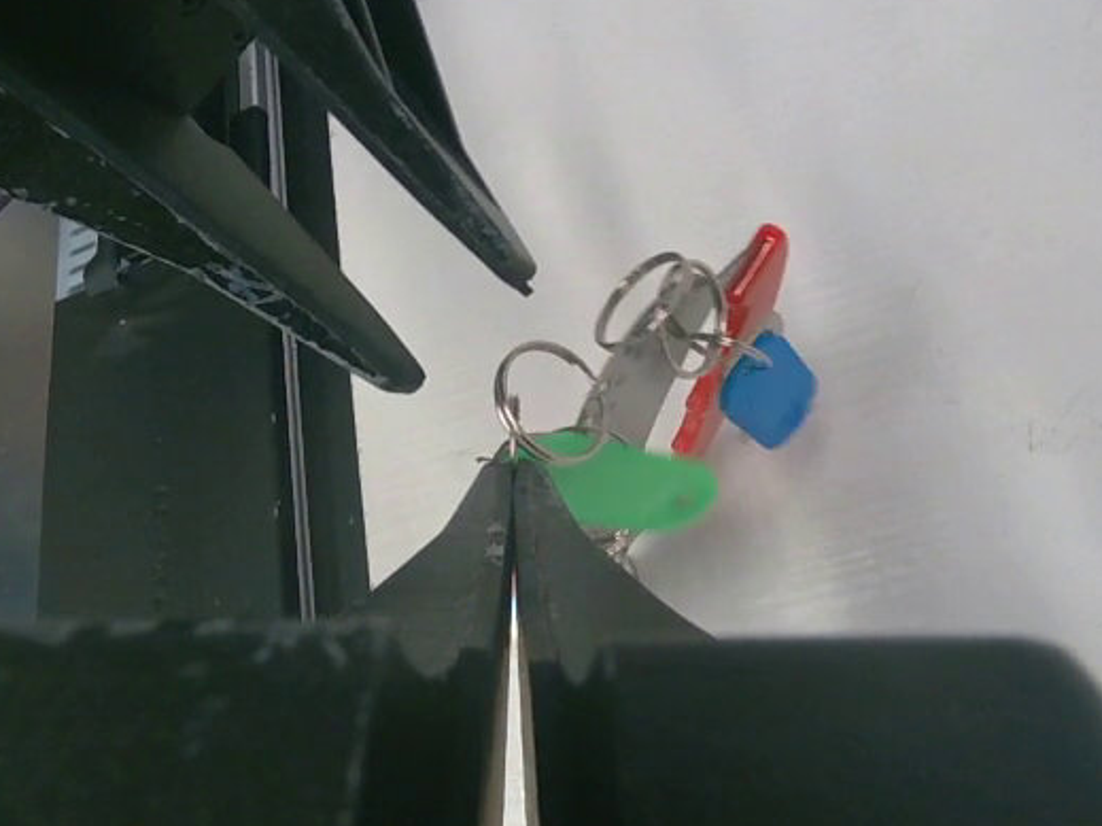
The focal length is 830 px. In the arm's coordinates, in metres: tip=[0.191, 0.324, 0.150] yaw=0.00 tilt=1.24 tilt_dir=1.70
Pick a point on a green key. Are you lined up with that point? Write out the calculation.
Green key: at (629, 487)
Spot straight below the gripper: (668, 571)
Error right in the picture ≈ 0.018 m (measured parallel to the ground, though from here the point appears left of the landing spot)
Error up in the picture ≈ 0.001 m
Picture right, in the arm's axes = (cos(yaw), sin(yaw)) = (cos(0.00), sin(0.00)) = (1.000, 0.000)
Picture up, in the arm's axes = (-sin(yaw), cos(yaw)) = (0.000, 1.000)
Move = error right × picture right + error up × picture up = 0.018 × (1.000, 0.000) + 0.001 × (0.000, 1.000) = (0.018, 0.001) m
Target = tip + move = (0.191, 0.324) + (0.018, 0.001) = (0.209, 0.325) m
Distance to move = √(0.018² + 0.001²) = 0.018 m
Lined up (within 0.02 m)? 0.018 < 0.02, so yes
